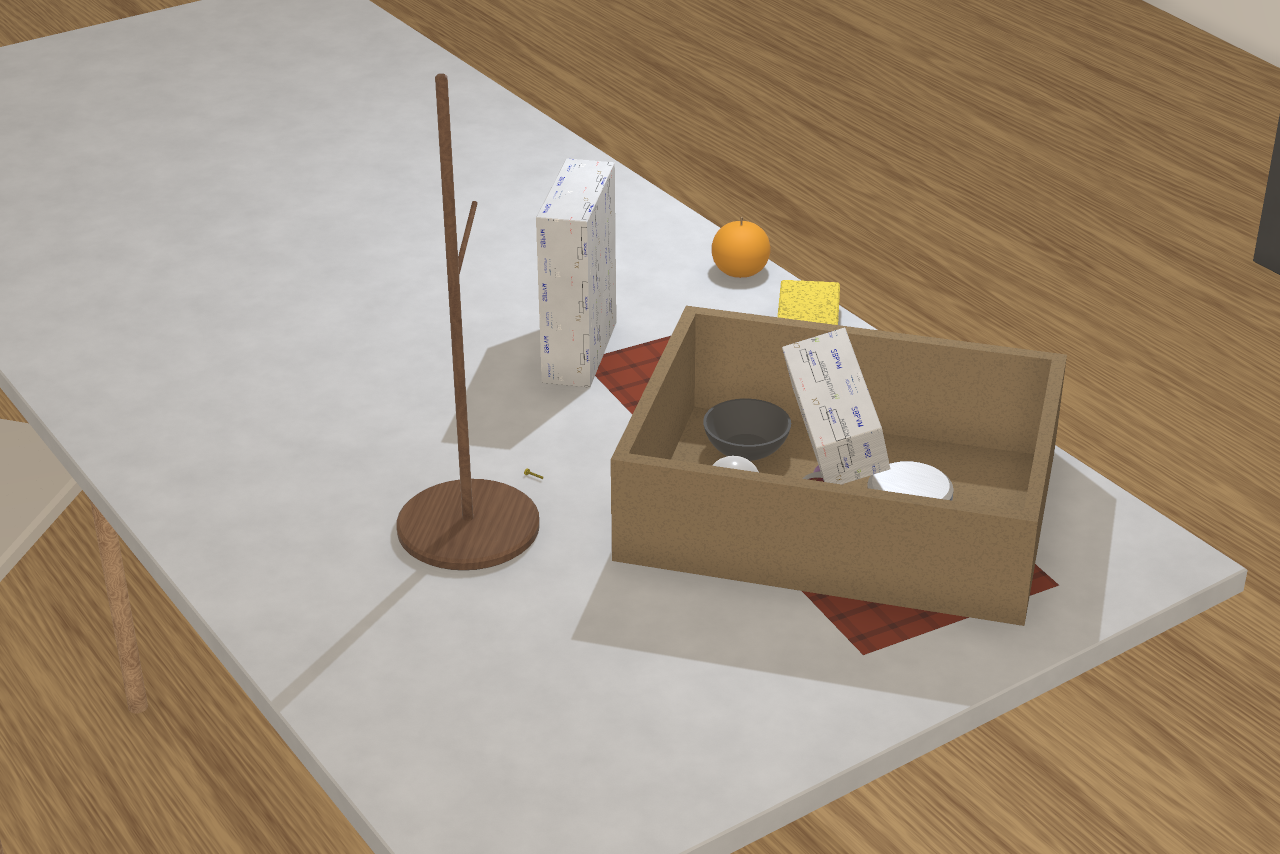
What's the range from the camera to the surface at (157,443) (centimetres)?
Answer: About 219 cm.
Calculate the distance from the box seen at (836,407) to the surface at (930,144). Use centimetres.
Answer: Around 269 cm.
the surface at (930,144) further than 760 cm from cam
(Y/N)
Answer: N
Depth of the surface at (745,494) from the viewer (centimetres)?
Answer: I'd estimate 192 cm.
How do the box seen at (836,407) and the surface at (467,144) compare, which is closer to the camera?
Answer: The box seen at (836,407) is closer.
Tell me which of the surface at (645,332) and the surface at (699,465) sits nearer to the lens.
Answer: The surface at (699,465) is closer to the camera.
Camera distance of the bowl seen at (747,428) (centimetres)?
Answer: Close to 219 cm.
